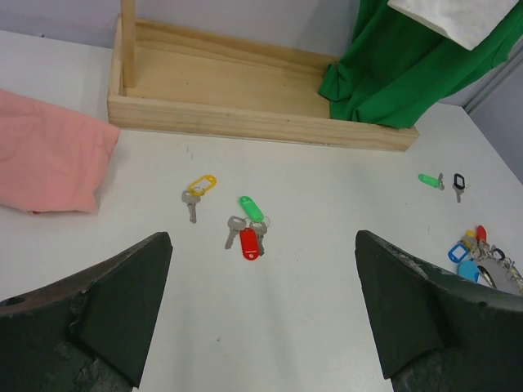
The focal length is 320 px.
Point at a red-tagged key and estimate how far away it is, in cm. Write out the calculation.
Location: (248, 243)
Opposite edges: (247, 227), (252, 260)
Apparent size = sqrt((252 - 247)^2 + (260 - 227)^2) = 33 px
Actual size ≈ 4.6 cm
Distance = focal length * actual size / apparent size = 320 * 4.6 / 33 = 44.6 cm
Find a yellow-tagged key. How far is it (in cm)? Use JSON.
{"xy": [199, 188], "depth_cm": 45.8}
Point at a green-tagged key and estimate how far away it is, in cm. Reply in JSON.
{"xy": [253, 207], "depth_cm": 46.4}
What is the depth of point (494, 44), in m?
0.479
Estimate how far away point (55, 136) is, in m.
0.365
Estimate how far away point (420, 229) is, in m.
0.552
